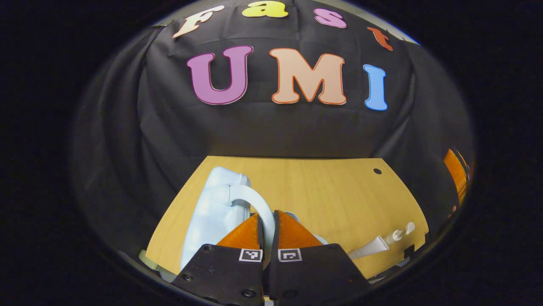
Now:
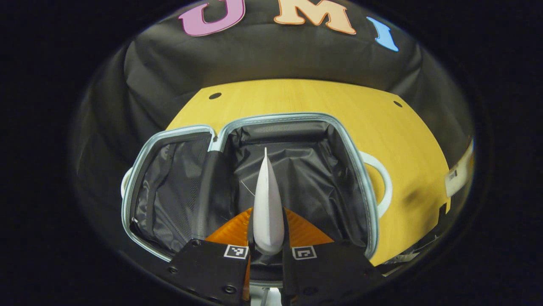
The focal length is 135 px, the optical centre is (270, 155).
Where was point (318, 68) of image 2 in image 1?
[307, 146]
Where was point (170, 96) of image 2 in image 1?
[180, 153]
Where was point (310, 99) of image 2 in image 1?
[295, 181]
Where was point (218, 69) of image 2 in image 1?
[223, 142]
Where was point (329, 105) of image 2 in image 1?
[310, 186]
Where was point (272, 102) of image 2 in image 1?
[264, 184]
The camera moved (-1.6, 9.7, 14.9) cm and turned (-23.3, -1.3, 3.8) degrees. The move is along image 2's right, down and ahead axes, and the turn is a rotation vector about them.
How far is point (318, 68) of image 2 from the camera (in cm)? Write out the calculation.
In image 1: (307, 146)
Lens distortion: too large to triangulate
Depth by eye ≈ 43.0 cm
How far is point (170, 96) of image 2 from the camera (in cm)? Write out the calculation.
In image 1: (180, 153)
Lens distortion: too large to triangulate
Depth by eye ≈ 49.6 cm
